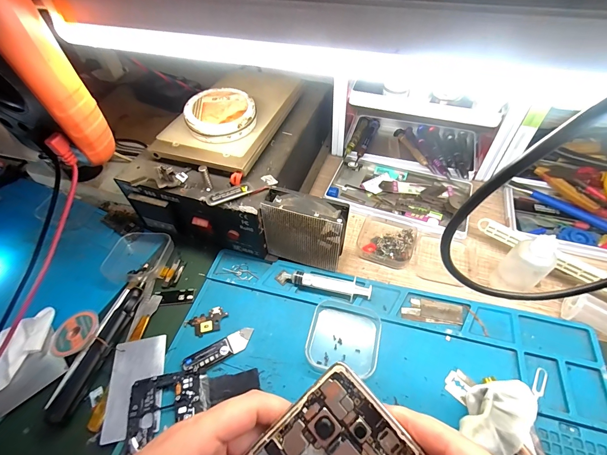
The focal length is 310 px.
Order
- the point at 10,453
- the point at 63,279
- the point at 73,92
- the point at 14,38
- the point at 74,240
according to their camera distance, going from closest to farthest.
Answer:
the point at 14,38, the point at 73,92, the point at 10,453, the point at 63,279, the point at 74,240

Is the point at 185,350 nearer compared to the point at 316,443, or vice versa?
the point at 316,443

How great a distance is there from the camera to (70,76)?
0.212m

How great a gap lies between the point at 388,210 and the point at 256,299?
201mm

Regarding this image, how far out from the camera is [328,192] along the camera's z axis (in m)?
0.402

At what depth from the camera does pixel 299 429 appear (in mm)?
188

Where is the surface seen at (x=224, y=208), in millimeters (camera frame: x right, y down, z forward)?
(-75, -18, 289)

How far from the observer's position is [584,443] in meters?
0.232

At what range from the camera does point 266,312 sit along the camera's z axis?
30.8cm

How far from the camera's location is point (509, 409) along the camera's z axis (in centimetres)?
23.5

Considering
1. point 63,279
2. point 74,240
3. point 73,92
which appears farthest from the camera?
point 74,240

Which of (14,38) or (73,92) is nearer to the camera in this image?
(14,38)

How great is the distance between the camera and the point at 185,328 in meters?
0.301

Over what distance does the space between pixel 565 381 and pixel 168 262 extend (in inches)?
15.55

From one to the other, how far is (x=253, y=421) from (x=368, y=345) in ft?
0.431

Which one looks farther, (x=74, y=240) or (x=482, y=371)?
(x=74, y=240)

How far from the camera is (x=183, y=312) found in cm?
31.2

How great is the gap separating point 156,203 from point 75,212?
0.496 feet

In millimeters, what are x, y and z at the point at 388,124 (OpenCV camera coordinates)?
(143, -173, 511)

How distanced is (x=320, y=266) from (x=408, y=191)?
170mm

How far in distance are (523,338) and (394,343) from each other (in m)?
0.116

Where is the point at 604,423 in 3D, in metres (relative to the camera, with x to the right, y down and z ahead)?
(0.234, 0.152, 0.237)

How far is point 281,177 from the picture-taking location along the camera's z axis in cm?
33.5
